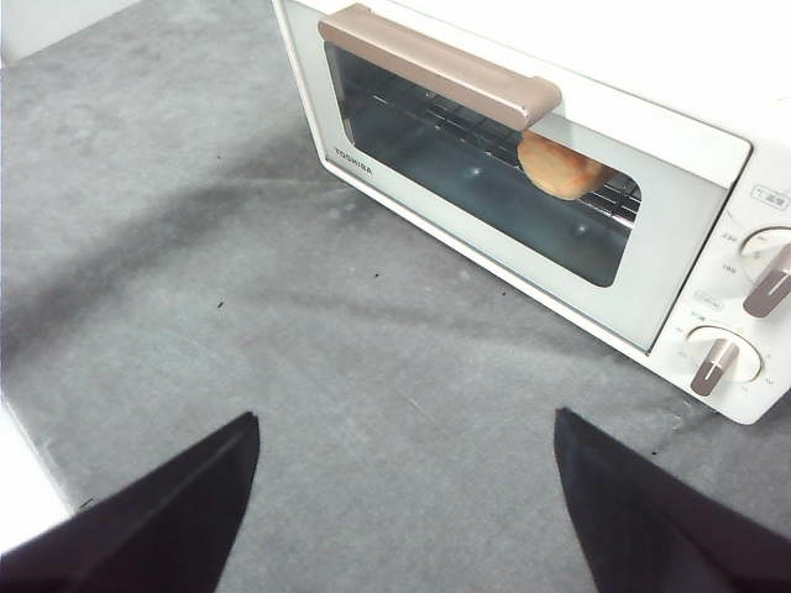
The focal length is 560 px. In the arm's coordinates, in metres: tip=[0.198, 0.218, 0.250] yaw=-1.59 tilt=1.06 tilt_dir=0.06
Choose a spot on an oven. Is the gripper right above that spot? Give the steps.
Oven: pixel (668, 137)
Spot straight below the gripper: below the picture
Gap right in the picture ~ 0.102 m
Gap up in the picture ~ 0.141 m
Picture right, in the arm's axes = (cos(yaw), sin(yaw)) = (cos(-1.59), sin(-1.59)) = (-0.019, -1.000)
Picture up, in the arm's axes = (-sin(yaw), cos(yaw)) = (1.000, -0.019)
Move = gap right * picture right + gap up * picture up = 0.102 * (-0.019, -1.000) + 0.141 * (1.000, -0.019) = (0.139, -0.105) m
Target = tip + move = (0.198, 0.218) + (0.139, -0.105) = (0.337, 0.113) m
Length of the move = sqrt(0.139**2 + (-0.105)**2) = 0.174 m
Lined up (within 0.02 m)? 0.174 >= 0.02, so no
